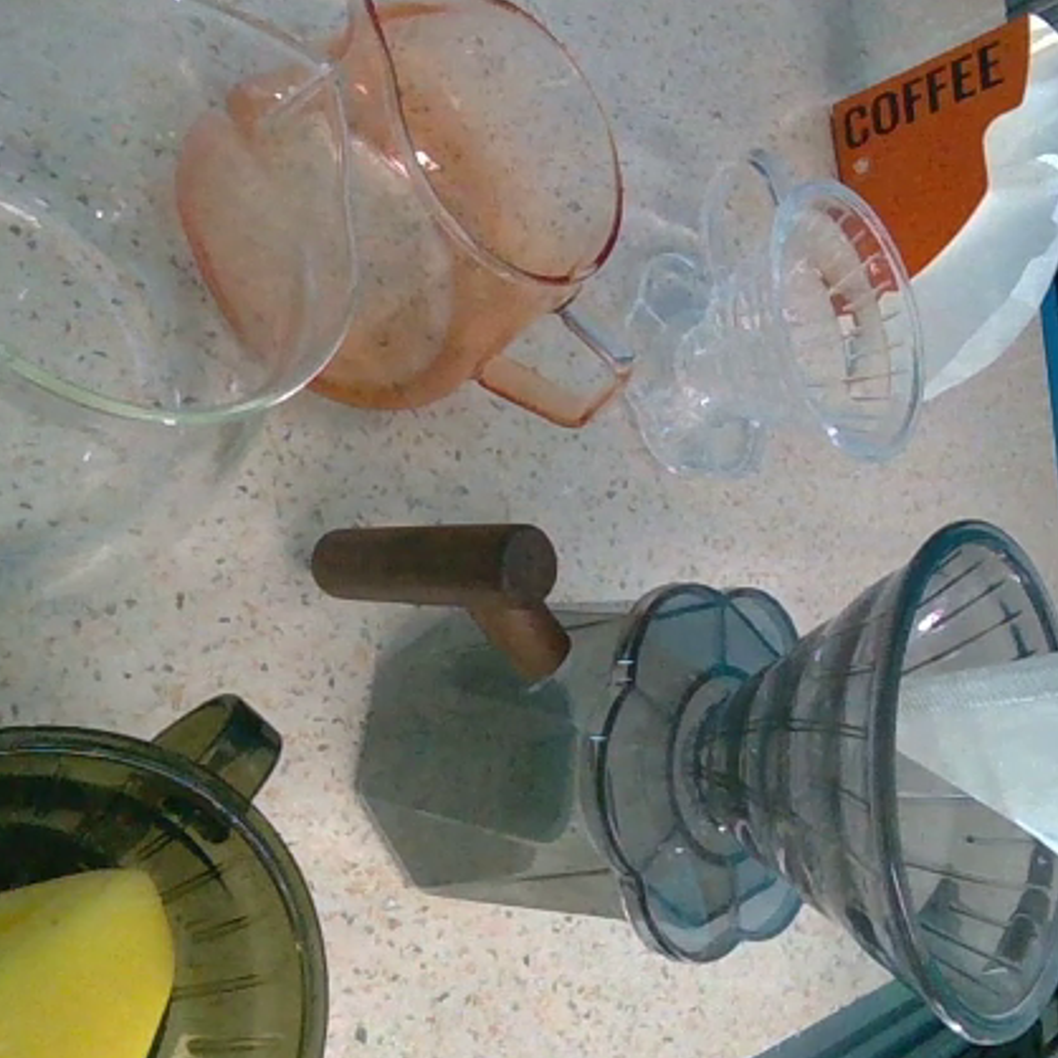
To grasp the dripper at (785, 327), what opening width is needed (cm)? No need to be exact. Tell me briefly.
Edge to edge, the dripper at (785, 327) spans 12cm.
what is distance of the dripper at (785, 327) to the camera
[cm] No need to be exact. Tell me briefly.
The camera is separated from the dripper at (785, 327) by 33cm.
